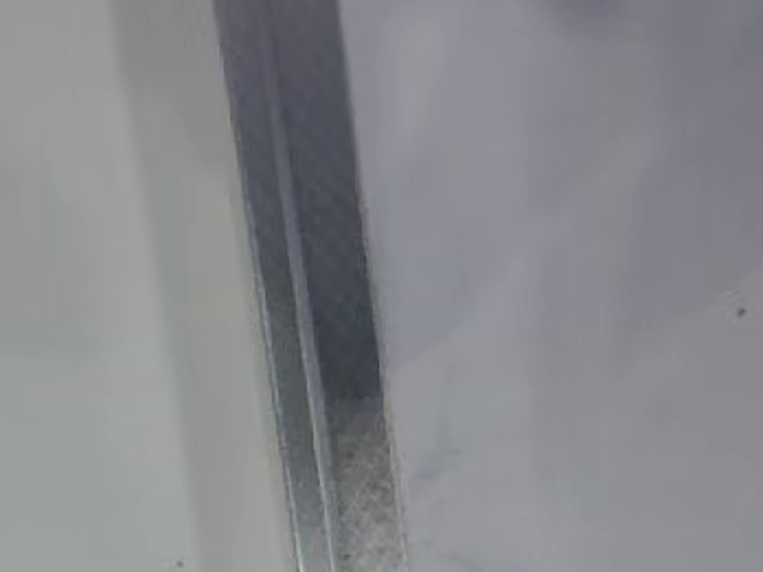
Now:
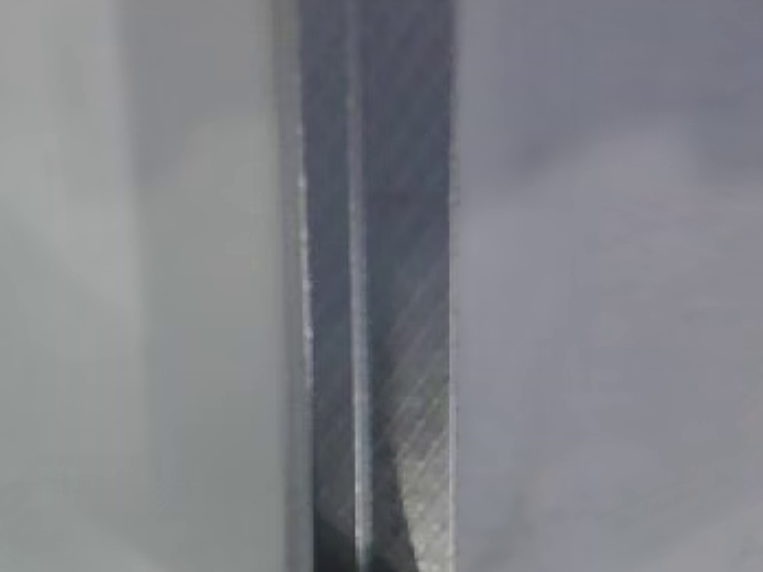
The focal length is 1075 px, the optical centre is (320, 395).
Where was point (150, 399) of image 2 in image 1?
[179, 385]
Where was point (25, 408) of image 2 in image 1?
[92, 396]
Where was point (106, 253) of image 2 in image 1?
[140, 280]
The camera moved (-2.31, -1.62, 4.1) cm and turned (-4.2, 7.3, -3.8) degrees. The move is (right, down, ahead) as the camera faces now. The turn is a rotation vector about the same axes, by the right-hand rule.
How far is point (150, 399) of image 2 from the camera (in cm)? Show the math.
Match in image 1: (179, 385)
Lens distortion: small
Corrected for the turn = (179, 385) rotated by (4.2, -7.3, 3.8) degrees = (39, 290)
Shift in x = 39 - 150 = -111 px
Pixels from centre = 39 - 320 = -281 px
Depth = (focal length * move right - pixels from centre * move ahead) / shift = (1075 * (-2.31) - (-281) * 4.1) / (-111) = (-2483.25 - (-1152.1)) / (-111) = -1331.15 / (-111) = 12.0 cm
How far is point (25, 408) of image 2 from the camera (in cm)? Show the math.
Match in image 1: (92, 396)
Lens distortion: small
Corrected for the turn = (92, 396) rotated by (4.2, -7.3, 3.8) degrees = (-54, 295)
Shift in y = 295 - 408 = -113 px
Pixels from centre = 295 - 395 = -100 px
Depth = (focal length * move down - pixels from centre * move ahead) / shift = (1075 * (-1.62) - (-100) * 4.1) / (-113) = (-1741.5 - (-410)) / (-113) = -1331.5 / (-113) = 11.8 cm
